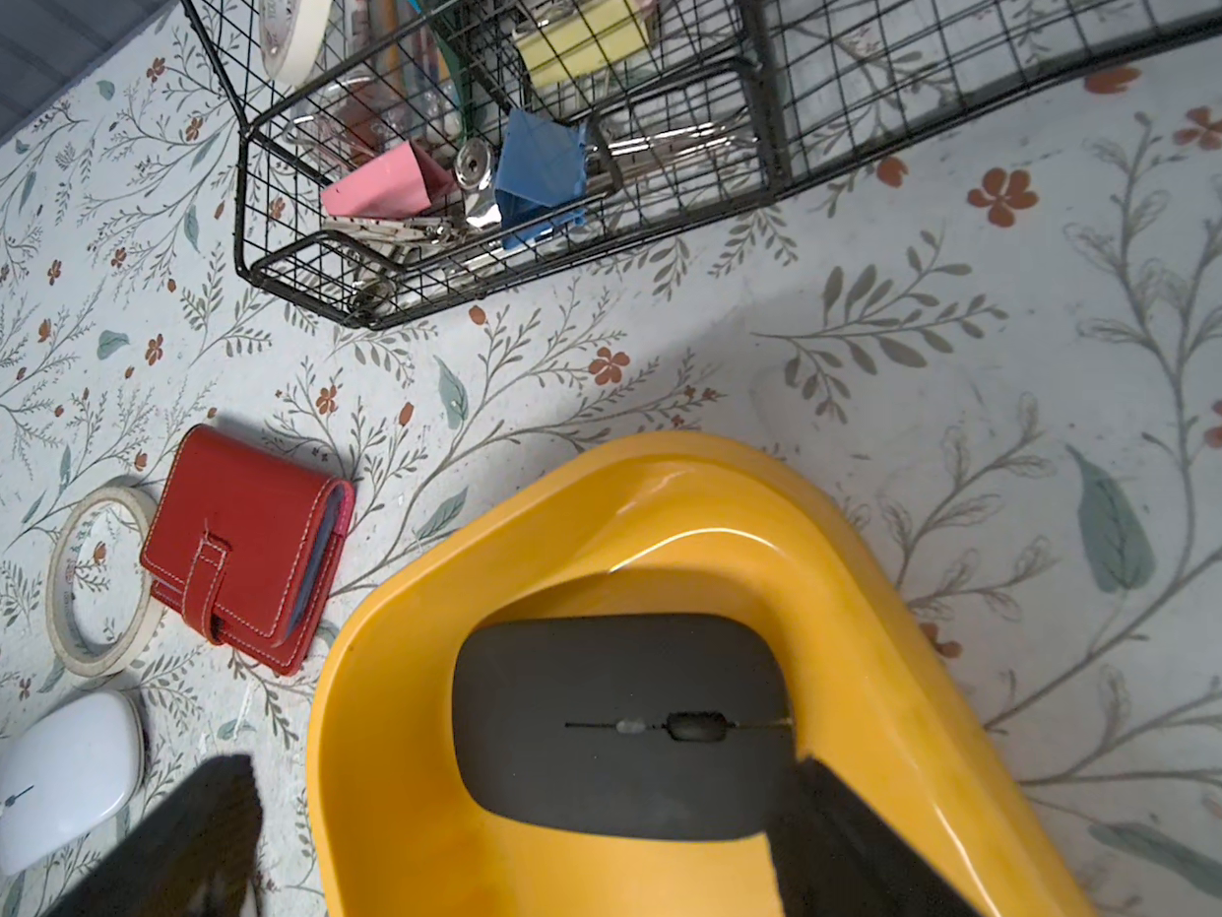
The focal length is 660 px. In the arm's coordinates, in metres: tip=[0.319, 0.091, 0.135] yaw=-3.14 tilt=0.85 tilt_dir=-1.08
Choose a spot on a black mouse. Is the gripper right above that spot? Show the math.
Black mouse: pixel (614, 727)
Spot straight below the gripper: (698, 701)
Offset right in the picture ≈ -0.024 m
Offset up in the picture ≈ -0.008 m
Picture right, in the arm's axes = (cos(yaw), sin(yaw)) = (cos(-3.14), sin(-3.14)) = (-1.000, -0.002)
Picture up, in the arm's axes = (-sin(yaw), cos(yaw)) = (0.002, -1.000)
Move = offset right × picture right + offset up × picture up = -0.024 × (-1.000, -0.002) + (-0.008) × (0.002, -1.000) = (0.024, 0.008) m
Target = tip + move = (0.319, 0.091) + (0.024, 0.008) = (0.343, 0.099) m
Distance to move = √(0.024² + 0.008²) = 0.025 m
Lined up (within 0.02 m)? 0.025 ≥ 0.02, so no
